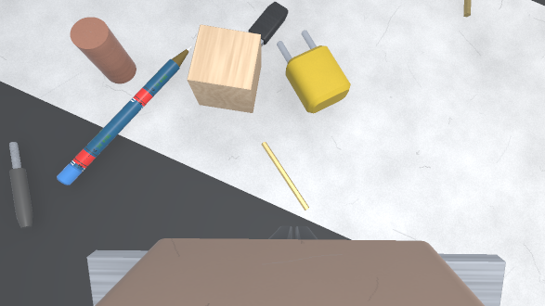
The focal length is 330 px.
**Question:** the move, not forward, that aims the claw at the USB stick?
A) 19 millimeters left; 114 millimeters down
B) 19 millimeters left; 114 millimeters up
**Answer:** B) 19 millimeters left; 114 millimeters up

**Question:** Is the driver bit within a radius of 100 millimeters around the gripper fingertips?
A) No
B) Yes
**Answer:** B) Yes

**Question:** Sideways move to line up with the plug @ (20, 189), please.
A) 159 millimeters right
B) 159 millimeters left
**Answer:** B) 159 millimeters left

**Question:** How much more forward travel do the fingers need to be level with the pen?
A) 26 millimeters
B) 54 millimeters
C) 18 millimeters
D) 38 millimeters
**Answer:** B) 54 millimeters

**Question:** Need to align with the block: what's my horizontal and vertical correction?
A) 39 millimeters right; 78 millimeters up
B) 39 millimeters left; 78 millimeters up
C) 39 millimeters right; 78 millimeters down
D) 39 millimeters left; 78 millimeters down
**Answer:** B) 39 millimeters left; 78 millimeters up

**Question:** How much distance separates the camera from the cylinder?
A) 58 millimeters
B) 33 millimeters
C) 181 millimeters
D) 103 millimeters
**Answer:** C) 181 millimeters

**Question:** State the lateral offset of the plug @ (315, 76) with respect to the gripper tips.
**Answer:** 12 millimeters right.

